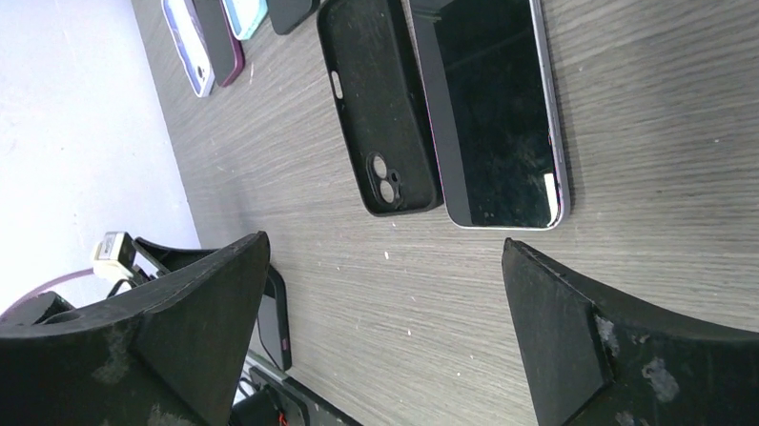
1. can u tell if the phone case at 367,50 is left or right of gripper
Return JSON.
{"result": "left"}
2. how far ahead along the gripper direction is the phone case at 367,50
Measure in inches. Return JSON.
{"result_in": 6.4}
